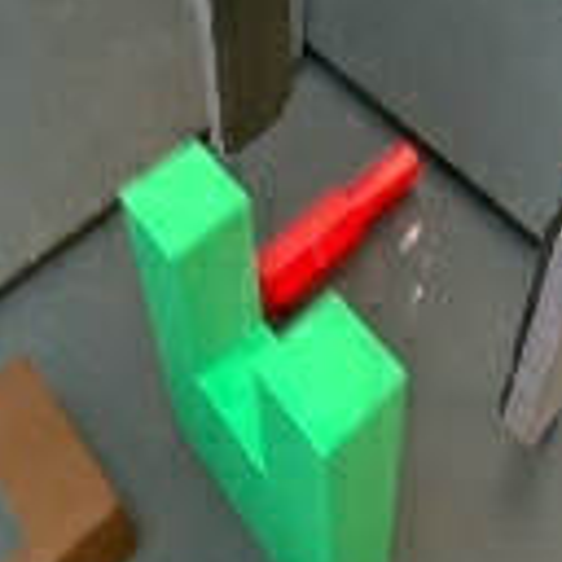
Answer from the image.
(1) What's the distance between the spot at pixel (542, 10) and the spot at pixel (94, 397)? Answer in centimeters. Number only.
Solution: 24.9
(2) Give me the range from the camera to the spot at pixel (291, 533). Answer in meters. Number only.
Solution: 0.226
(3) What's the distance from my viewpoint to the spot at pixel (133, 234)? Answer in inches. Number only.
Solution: 9.1
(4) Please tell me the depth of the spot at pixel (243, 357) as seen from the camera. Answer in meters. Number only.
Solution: 0.248
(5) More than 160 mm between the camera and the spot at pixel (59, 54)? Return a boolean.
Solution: true
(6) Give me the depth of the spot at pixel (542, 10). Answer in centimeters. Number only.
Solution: 32.9
